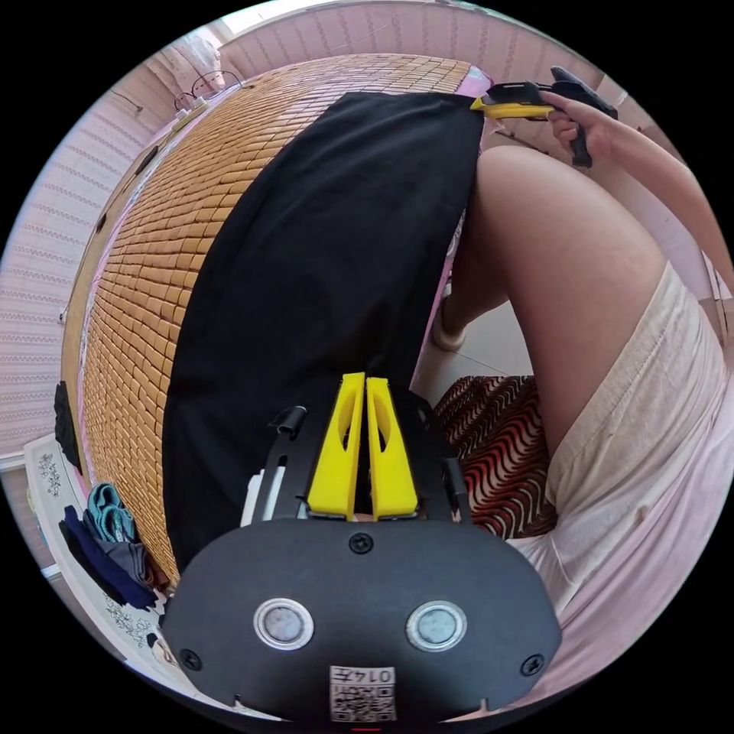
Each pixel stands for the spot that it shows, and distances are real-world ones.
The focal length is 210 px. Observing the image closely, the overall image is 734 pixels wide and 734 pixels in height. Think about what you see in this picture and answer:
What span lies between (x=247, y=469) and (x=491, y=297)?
1.601 ft

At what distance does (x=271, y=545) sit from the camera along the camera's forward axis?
4.2cm

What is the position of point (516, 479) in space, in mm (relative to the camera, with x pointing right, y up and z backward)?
(200, -142, -233)

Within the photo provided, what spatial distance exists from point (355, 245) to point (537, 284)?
0.190 m

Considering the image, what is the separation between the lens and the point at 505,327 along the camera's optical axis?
0.745 metres

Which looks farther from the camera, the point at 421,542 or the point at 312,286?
the point at 312,286

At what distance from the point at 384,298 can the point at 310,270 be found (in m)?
0.081

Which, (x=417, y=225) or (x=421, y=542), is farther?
(x=417, y=225)

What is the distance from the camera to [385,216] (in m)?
0.191

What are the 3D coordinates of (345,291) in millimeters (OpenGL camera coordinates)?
(-23, 79, -193)

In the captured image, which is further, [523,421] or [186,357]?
[523,421]

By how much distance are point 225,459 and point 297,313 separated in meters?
0.177

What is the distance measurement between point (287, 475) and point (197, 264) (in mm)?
353

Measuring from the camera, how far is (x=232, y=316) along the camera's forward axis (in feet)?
0.672

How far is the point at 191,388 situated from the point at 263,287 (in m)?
0.149

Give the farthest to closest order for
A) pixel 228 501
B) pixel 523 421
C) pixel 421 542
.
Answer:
pixel 523 421 → pixel 228 501 → pixel 421 542

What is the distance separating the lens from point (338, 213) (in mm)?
194

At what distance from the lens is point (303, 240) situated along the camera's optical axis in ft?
0.646

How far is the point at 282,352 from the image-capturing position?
0.649 ft

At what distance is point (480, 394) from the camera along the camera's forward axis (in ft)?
1.640

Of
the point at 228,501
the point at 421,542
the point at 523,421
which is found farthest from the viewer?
the point at 523,421

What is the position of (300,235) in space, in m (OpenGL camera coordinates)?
(-0.076, 0.151, -0.197)

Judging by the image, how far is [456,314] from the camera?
0.588m
